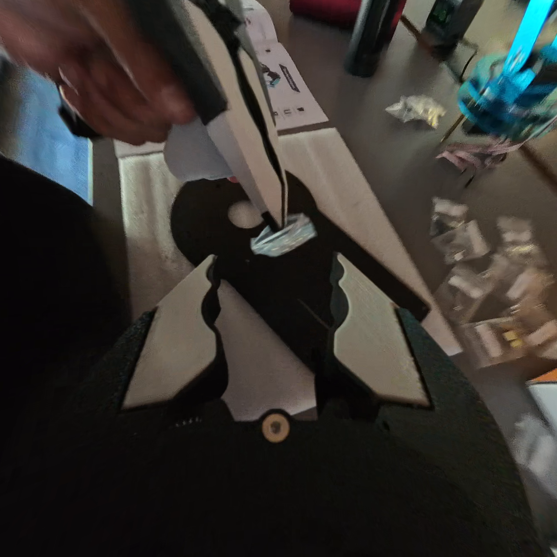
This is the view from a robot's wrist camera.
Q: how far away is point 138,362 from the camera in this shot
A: 70 mm from the camera.
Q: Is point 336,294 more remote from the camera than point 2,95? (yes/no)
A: No
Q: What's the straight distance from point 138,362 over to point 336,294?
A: Best guess: 79 mm.
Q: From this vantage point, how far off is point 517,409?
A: Estimated at 206 mm.
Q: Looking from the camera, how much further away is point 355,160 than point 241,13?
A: My estimate is 179 mm.
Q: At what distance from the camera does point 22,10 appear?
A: Maybe 111 mm.
